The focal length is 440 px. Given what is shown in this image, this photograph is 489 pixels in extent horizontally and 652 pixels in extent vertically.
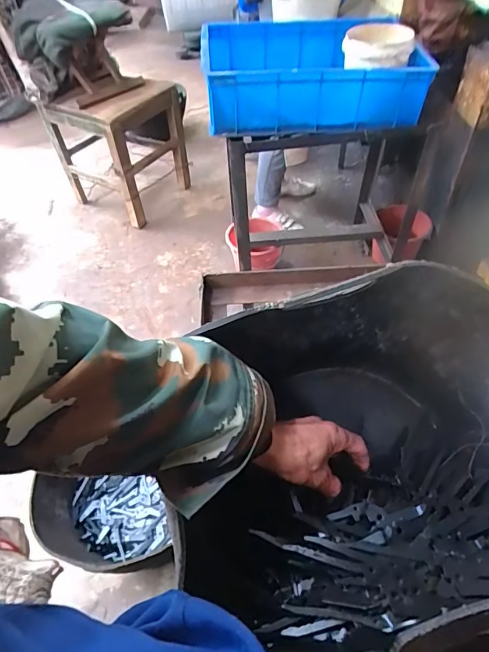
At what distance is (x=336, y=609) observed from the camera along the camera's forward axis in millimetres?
402

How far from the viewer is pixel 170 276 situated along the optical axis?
183.3 centimetres

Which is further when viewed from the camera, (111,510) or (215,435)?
(111,510)

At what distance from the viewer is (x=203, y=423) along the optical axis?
0.343m

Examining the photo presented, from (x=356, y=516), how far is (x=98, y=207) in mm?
2095

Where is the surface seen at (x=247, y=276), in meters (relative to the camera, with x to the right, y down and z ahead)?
(0.005, -0.084, 0.741)

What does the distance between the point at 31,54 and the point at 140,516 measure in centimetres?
176.1

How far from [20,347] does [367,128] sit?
1021 millimetres

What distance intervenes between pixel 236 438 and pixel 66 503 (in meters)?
0.893

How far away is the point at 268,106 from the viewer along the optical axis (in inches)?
39.36

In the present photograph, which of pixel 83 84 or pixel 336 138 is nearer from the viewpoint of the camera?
pixel 336 138

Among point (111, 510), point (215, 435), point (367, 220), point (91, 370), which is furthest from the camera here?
point (367, 220)

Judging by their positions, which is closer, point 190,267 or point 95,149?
point 190,267

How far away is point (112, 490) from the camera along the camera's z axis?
1108 millimetres

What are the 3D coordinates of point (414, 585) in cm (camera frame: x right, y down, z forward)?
(15.4, 23.5, 39.7)

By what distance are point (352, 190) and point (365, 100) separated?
3.698 feet

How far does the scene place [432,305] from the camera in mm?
451

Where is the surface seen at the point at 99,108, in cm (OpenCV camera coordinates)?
(-58.8, -88.0, 178.9)

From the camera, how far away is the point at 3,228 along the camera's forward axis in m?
2.177

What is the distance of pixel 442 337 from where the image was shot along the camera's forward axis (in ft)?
1.568

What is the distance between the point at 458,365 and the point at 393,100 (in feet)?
2.543

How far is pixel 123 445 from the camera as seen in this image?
32.9cm

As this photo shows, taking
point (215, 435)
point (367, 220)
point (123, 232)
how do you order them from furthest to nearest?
point (123, 232)
point (367, 220)
point (215, 435)
